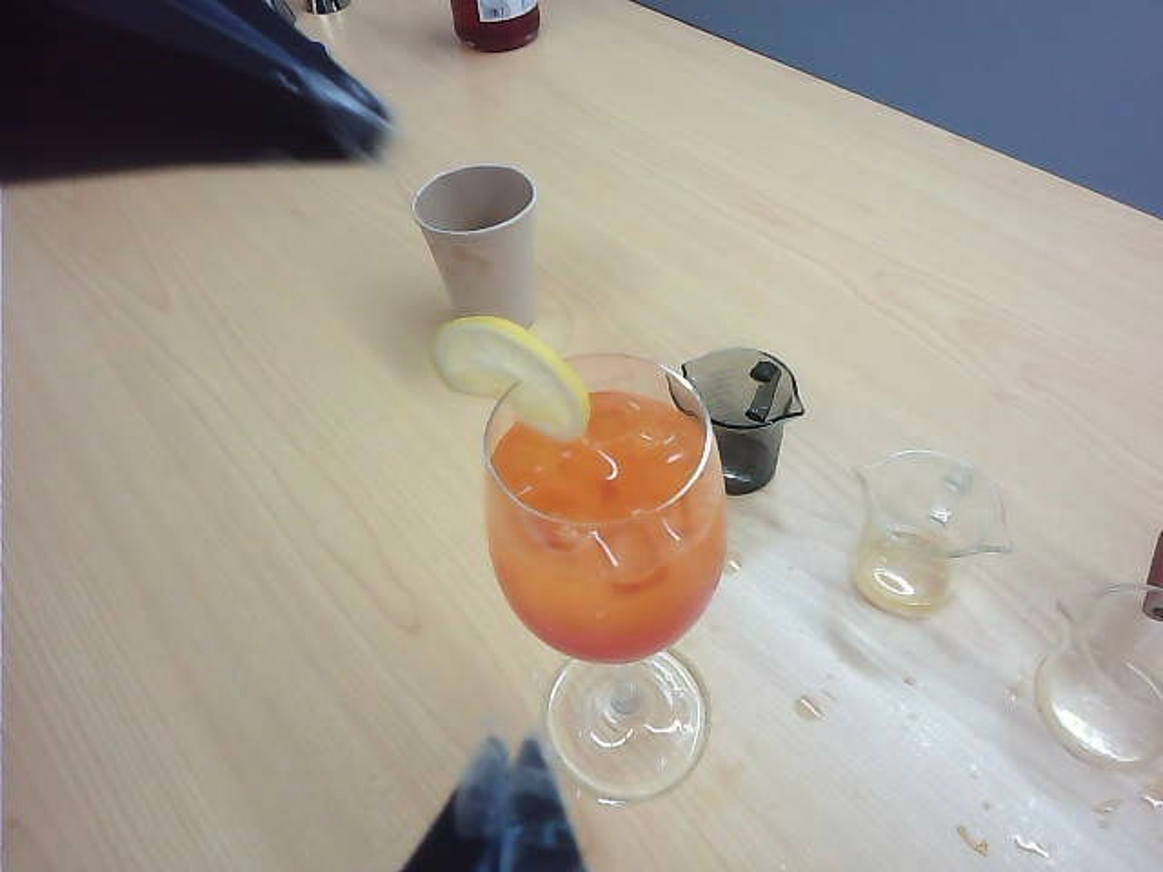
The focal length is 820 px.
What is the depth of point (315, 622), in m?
0.42
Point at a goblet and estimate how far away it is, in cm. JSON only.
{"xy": [609, 525], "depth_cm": 22.1}
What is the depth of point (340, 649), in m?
0.41
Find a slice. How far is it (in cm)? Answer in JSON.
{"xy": [513, 371], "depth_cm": 23.5}
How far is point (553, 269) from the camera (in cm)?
60.3
